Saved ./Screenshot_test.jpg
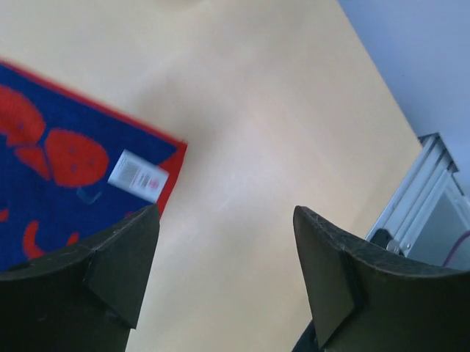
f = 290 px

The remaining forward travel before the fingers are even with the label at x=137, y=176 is 3.8 in.
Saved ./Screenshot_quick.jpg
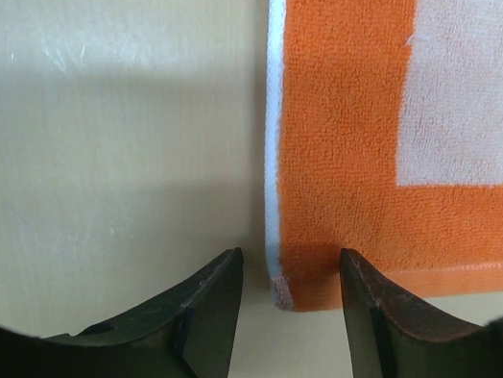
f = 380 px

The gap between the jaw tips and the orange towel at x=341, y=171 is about 1.5 in.
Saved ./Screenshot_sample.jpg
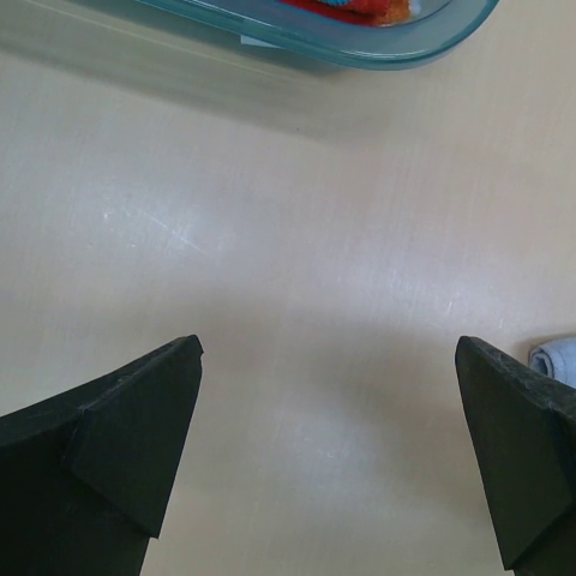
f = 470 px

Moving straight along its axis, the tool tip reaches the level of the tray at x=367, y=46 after 4.9 in.
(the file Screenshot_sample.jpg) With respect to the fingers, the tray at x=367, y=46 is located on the right.
